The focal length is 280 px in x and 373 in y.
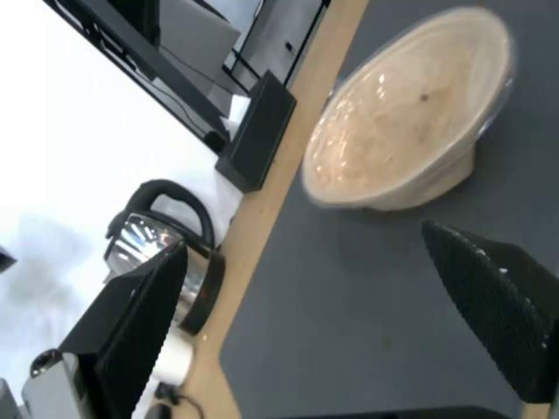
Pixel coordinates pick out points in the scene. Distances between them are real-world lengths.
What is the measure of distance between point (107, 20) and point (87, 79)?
18.6 centimetres

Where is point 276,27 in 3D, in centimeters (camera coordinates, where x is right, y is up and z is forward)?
(-3.2, 153.1, 309.8)

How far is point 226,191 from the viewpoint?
73.9 cm

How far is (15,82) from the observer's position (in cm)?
55.4

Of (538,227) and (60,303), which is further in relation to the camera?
(60,303)

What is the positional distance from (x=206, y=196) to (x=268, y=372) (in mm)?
452

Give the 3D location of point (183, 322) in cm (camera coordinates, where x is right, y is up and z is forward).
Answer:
(-19.7, -16.9, 57.6)

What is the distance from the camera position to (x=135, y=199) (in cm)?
58.2

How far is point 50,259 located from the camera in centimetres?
59.6

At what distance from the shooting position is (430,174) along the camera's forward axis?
0.186 metres

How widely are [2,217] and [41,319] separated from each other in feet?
0.574

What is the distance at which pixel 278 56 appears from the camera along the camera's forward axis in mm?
3133

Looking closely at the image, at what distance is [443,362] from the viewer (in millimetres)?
190

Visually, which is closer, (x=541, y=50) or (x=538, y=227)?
(x=538, y=227)

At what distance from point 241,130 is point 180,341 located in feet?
1.166

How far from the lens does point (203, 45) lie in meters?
1.670
